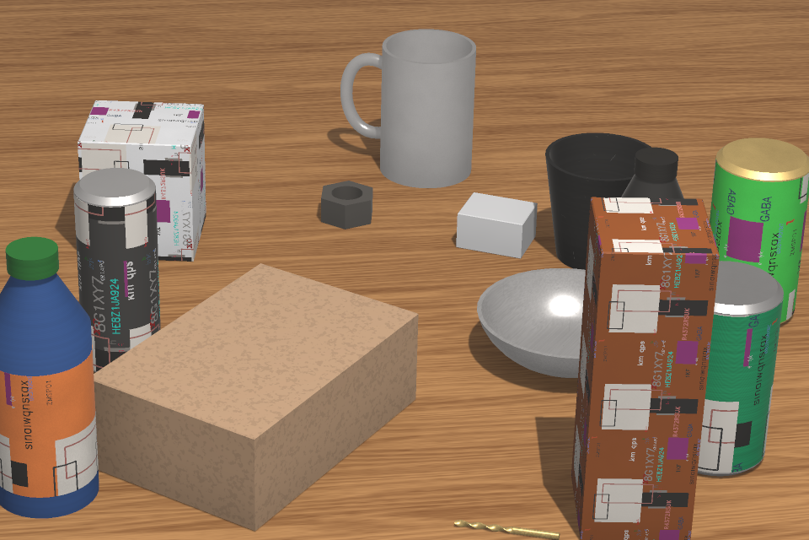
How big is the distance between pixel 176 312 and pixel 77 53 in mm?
496

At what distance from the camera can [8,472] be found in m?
1.293

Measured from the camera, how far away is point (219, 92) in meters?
1.882

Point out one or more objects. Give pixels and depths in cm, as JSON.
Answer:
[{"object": "box", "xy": [158, 155], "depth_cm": 156.1}, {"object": "mug", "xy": [420, 106], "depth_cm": 168.9}]

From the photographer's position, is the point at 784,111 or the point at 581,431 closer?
the point at 581,431

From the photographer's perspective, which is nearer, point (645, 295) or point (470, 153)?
point (645, 295)

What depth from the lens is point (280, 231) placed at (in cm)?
164.8

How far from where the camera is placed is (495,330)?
148.6cm

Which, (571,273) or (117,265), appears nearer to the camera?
(117,265)

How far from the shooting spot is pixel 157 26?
6.615 feet

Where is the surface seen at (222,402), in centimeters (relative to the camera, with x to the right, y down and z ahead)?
(-10.9, 8.0, 129.8)

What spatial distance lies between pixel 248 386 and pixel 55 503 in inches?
5.30

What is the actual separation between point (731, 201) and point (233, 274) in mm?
367

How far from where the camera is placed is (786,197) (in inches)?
58.22

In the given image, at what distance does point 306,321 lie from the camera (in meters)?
1.390

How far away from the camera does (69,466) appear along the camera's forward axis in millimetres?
1292

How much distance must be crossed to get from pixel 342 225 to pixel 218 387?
1.184 ft

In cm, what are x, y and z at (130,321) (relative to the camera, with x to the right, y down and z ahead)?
(-18.1, 3.4, 142.7)
